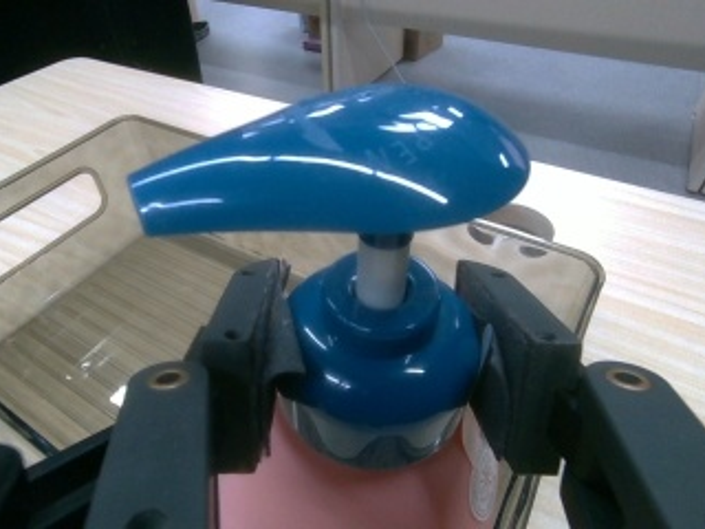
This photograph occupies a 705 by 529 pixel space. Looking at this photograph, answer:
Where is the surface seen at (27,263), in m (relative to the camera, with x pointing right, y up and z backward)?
(-0.175, 0.001, -0.247)

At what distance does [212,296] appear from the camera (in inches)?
10.67

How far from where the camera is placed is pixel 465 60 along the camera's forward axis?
2.17 meters

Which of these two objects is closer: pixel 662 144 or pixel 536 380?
pixel 536 380

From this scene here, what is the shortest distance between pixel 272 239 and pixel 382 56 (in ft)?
5.88

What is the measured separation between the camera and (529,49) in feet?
7.34

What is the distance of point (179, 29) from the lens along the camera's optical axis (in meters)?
1.25

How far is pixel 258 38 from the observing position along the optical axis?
2451 mm

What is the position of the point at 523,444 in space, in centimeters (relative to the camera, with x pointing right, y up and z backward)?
(2.5, -2.7, -7.3)

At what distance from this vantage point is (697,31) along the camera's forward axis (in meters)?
1.21

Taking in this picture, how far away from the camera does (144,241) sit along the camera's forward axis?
0.30 m

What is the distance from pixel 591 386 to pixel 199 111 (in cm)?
44.6

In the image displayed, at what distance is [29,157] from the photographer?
388 mm

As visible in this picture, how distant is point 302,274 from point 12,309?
16.0 centimetres

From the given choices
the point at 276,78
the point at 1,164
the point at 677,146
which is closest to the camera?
the point at 1,164

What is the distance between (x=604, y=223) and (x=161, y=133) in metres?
0.28

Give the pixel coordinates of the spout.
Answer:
(188, 192)

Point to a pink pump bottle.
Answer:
(375, 331)

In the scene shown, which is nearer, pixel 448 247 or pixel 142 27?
pixel 448 247
